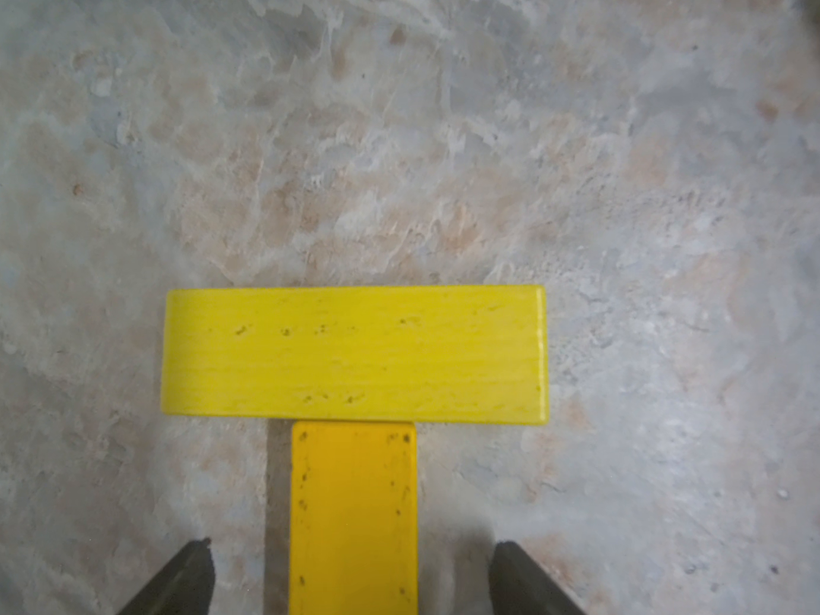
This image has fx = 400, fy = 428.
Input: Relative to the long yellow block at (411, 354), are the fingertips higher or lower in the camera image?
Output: lower
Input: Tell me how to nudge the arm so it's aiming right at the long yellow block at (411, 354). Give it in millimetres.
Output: right 12, up 44
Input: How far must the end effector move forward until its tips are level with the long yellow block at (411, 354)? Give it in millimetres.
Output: 12
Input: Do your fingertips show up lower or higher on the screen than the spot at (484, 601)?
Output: higher
